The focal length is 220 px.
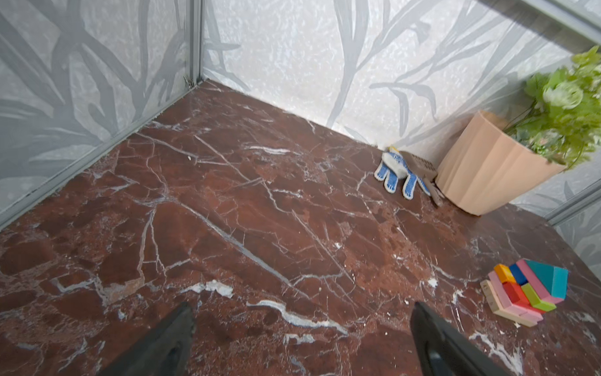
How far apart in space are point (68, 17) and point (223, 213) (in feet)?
1.013

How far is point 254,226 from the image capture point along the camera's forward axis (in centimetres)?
33.1

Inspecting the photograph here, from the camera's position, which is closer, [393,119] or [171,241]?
[171,241]

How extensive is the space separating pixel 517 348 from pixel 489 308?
0.179 ft

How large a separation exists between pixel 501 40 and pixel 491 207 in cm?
35.8

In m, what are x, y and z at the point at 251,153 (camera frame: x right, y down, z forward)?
(-0.096, -0.063, 0.438)

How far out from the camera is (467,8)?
470 mm

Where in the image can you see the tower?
(524,294)

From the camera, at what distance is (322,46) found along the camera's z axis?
54.6cm

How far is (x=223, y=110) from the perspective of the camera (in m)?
0.507

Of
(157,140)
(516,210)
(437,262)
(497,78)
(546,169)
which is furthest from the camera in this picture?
(516,210)

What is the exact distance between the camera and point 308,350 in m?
0.247

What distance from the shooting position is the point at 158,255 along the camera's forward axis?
0.261 m

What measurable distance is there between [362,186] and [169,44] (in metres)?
0.519

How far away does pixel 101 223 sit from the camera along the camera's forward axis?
26.3 cm

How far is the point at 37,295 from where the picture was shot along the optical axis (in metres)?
0.205

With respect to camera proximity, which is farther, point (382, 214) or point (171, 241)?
point (382, 214)

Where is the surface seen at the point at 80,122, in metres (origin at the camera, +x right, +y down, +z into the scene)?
(-0.343, -0.096, 0.348)
